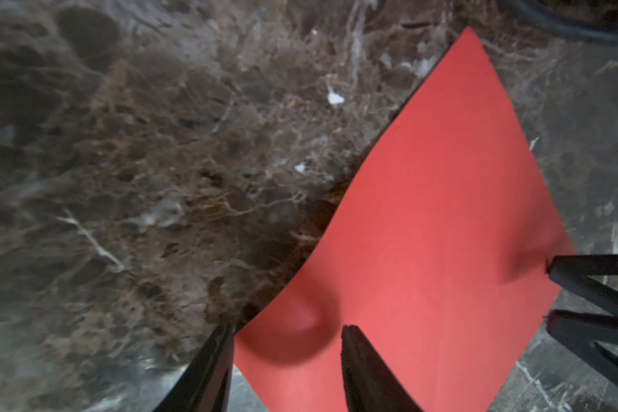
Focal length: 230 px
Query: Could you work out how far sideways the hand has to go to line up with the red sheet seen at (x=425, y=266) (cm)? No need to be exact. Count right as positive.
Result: +7
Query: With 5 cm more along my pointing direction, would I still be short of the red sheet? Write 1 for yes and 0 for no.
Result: 0
